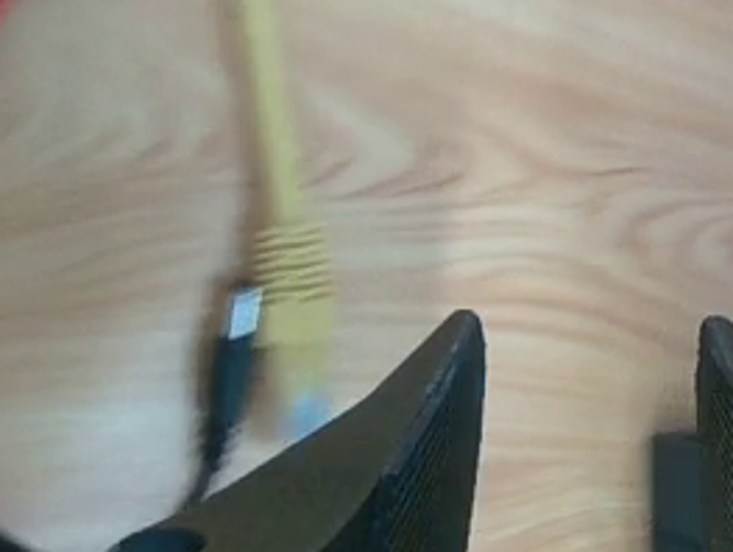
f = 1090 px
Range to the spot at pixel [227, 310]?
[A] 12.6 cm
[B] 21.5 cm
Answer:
[B]
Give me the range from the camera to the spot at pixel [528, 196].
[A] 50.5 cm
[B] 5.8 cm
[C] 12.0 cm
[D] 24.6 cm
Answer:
[D]
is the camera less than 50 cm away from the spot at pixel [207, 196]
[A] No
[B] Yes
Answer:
[B]
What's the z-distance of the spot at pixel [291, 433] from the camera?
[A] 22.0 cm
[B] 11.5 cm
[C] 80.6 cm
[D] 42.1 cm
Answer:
[A]
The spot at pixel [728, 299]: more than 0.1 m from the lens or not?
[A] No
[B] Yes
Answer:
[B]
